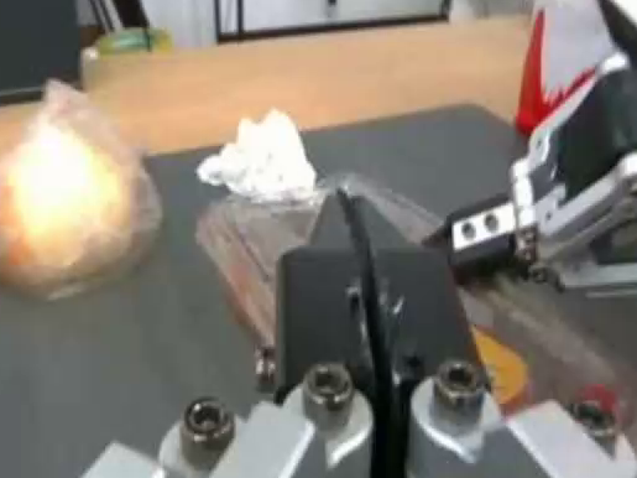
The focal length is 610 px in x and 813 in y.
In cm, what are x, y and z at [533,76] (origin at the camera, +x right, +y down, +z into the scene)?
(17.3, -9.8, 48.8)

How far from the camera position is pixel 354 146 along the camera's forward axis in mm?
487

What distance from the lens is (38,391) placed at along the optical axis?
262 mm

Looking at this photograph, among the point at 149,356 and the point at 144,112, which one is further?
the point at 144,112

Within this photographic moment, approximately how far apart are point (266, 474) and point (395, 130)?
0.454 metres

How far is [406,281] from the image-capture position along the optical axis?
0.392 feet

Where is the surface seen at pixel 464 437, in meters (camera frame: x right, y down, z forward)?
(0.022, 0.022, 0.090)

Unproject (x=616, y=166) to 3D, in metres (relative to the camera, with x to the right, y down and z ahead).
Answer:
(0.098, -0.018, 0.200)

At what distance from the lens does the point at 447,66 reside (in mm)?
689

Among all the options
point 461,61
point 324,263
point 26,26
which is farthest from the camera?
point 461,61

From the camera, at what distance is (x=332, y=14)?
350.4 centimetres

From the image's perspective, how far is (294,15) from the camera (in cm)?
338.5

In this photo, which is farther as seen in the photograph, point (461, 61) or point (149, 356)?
point (461, 61)

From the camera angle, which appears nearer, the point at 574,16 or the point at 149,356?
the point at 149,356

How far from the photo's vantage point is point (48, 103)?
13.25 inches

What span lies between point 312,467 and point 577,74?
1.338 ft

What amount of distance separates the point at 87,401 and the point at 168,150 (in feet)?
0.799

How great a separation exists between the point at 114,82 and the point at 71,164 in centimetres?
31.5

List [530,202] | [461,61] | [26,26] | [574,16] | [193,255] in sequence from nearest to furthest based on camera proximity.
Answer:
[530,202], [193,255], [574,16], [26,26], [461,61]

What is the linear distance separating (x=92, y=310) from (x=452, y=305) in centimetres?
24.1

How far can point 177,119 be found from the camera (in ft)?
1.745

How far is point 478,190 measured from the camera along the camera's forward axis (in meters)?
0.433
